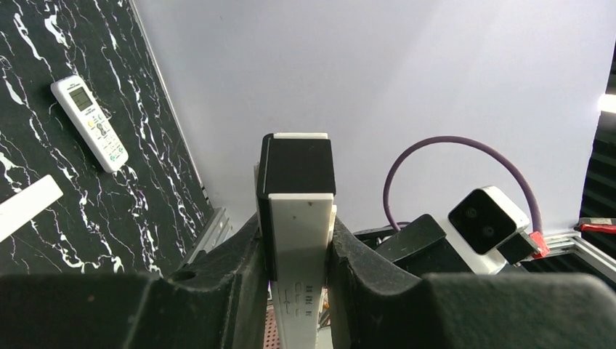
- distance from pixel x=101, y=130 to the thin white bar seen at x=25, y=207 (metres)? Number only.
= 0.143
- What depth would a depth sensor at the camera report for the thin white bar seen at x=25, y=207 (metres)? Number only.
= 0.325
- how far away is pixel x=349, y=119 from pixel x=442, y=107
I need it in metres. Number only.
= 0.218
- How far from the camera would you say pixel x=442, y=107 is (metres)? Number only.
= 0.731
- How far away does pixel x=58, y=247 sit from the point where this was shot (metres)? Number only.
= 0.354
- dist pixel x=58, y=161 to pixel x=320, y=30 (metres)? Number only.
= 0.547
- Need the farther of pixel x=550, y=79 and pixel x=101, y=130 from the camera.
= pixel x=550, y=79
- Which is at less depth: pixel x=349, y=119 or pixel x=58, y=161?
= pixel x=58, y=161
